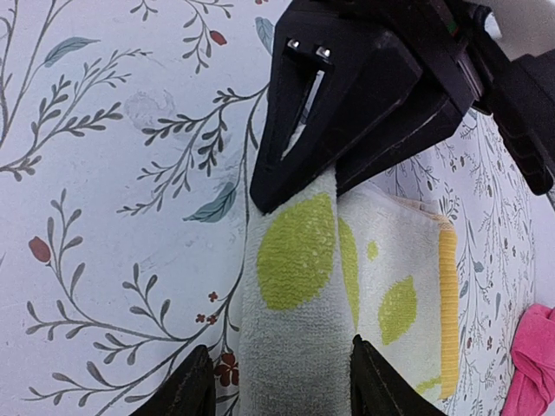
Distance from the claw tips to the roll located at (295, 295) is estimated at 23 mm.
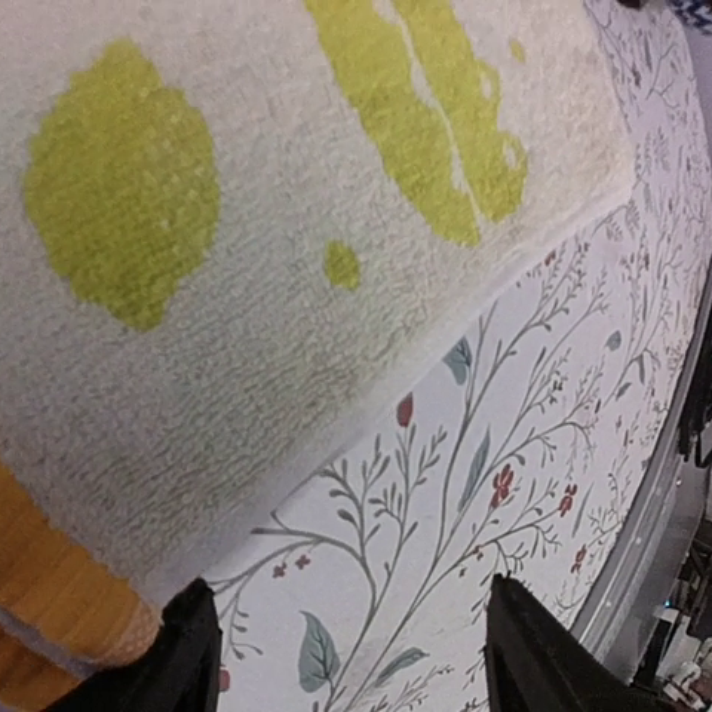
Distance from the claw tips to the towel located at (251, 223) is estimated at 77 mm.
